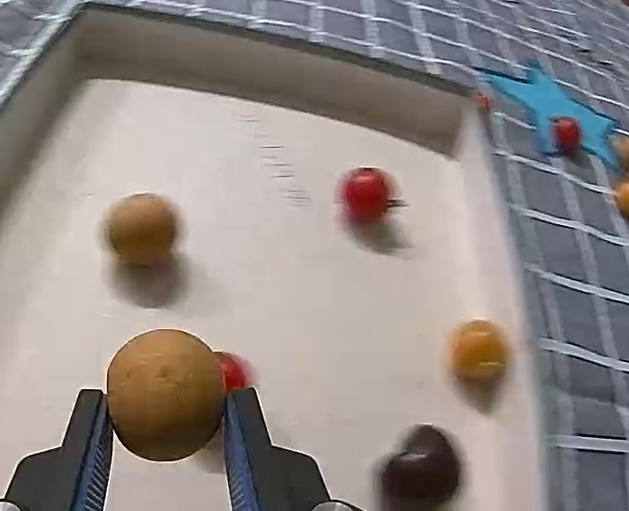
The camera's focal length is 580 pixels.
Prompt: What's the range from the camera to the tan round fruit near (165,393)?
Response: 104 mm

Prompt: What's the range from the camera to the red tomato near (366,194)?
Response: 233 mm

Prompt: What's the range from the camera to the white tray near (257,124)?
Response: 271 mm

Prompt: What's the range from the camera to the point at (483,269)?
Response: 241 mm

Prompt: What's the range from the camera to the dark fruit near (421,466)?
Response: 161 mm

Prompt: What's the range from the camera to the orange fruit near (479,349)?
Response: 202 mm

